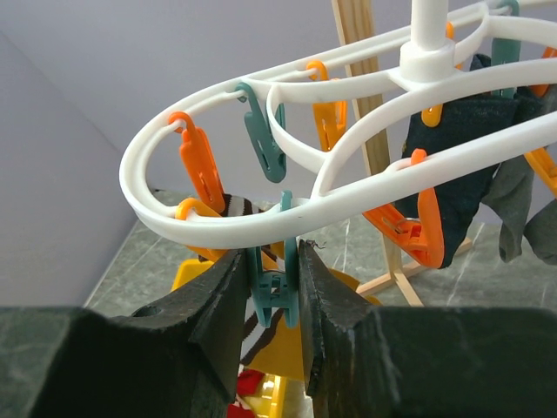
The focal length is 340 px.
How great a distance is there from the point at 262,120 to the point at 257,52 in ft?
1.10

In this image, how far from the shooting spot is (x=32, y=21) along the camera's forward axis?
596mm

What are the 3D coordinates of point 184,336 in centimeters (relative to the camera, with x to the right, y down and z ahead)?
(-1.7, 2.2, 5.7)

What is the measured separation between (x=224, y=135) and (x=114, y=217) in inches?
16.70

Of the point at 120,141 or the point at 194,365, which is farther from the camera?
the point at 120,141

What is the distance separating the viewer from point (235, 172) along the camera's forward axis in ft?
2.49

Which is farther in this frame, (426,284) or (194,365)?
(426,284)

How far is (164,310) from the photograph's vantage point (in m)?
0.08

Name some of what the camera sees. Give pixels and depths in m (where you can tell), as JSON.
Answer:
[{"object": "navy sock", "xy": [470, 131], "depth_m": 0.193}, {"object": "white oval hanger", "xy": [431, 59]}, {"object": "teal clip", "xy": [277, 292], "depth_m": 0.144}]

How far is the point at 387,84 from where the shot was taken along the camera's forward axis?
182mm

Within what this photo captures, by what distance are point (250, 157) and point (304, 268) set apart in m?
0.60

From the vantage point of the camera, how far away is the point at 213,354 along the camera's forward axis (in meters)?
0.08

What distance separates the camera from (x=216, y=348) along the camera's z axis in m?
0.08

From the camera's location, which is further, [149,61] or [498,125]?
[149,61]

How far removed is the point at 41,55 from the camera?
66.2 cm

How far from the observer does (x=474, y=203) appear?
218 millimetres

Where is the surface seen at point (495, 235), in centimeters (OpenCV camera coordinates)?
(36.0, 4.9, 58.1)

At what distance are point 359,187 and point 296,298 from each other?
0.05 m
